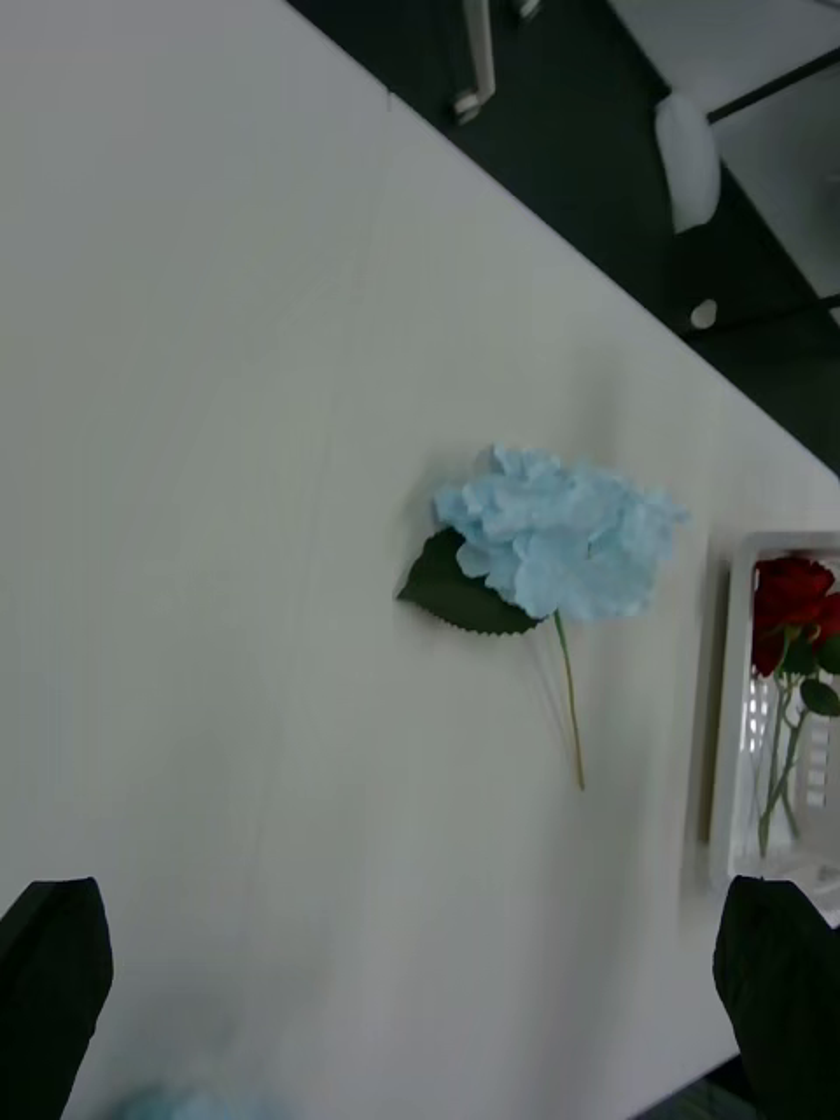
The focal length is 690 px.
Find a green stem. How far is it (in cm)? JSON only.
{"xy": [578, 753], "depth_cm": 56.1}
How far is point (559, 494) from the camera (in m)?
0.414
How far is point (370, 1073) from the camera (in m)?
0.416
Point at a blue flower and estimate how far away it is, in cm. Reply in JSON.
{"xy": [541, 534], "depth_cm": 41.8}
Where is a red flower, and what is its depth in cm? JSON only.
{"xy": [786, 592], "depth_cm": 67.5}
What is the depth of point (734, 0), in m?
1.785
